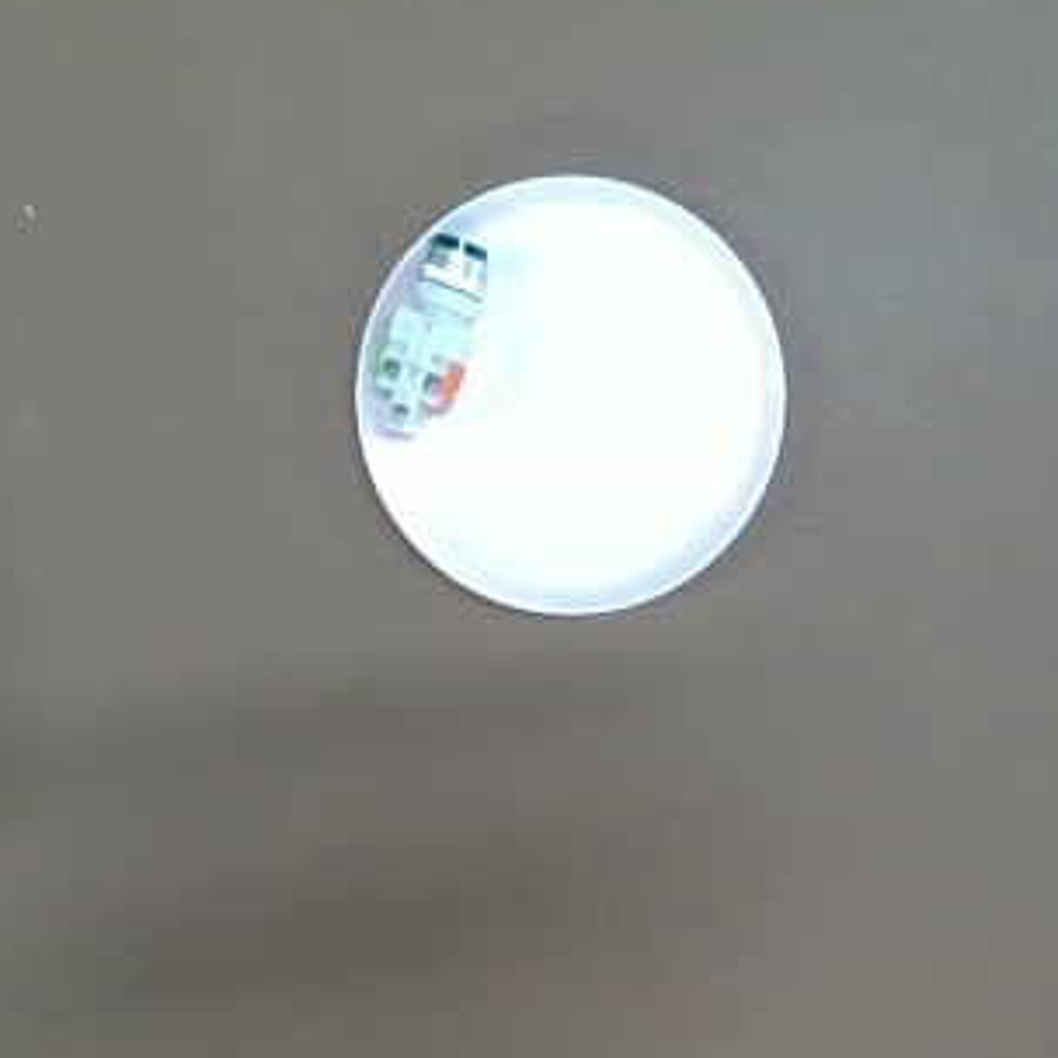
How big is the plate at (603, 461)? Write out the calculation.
Real size ≈ 18.4 cm
Edges: (570, 179), (570, 614)
Apparent size = 614 − 179 = 435 px
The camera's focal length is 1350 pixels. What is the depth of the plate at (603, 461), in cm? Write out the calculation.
Distance from the camera = focal length × real size / apparent size = 1350 × 18.4 / 435 = 57.1 cm
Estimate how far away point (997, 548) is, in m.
0.599
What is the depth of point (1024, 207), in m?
0.573
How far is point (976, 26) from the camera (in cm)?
56.0
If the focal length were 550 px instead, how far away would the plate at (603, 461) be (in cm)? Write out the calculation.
Distance from the camera = focal length × real size / apparent size = 550 × 18.4 / 435 = 23.3 cm
